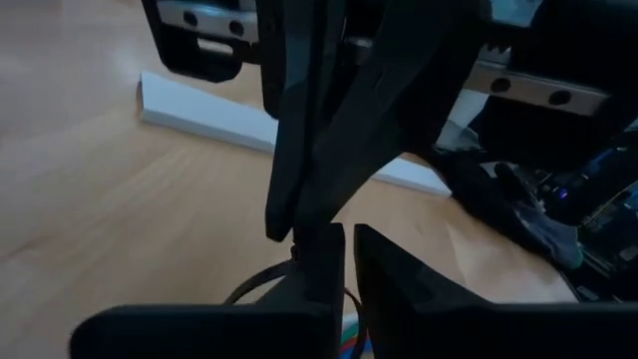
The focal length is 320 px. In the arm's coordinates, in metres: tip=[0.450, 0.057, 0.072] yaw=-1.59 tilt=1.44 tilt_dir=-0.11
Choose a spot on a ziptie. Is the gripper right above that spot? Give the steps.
Ziptie: at (261, 282)
Where the gripper would land: (255, 347)
Error right in the picture ~ -0.008 m
Error up in the picture ~ 0.021 m
Picture right, in the arm's axes = (cos(yaw), sin(yaw)) = (cos(-1.59), sin(-1.59)) = (-0.019, -1.000)
Picture up, in the arm's axes = (-sin(yaw), cos(yaw)) = (1.000, -0.019)
Move = error right * picture right + error up * picture up = -0.008 * (-0.019, -1.000) + 0.021 * (1.000, -0.019) = (0.021, 0.008) m
Goal = tip + move = (0.450, 0.057) + (0.021, 0.008) = (0.471, 0.065) m
Distance to move = sqrt(0.021**2 + 0.008**2) = 0.022 m
Lined up (within 0.02 m)? 0.022 >= 0.02, so no
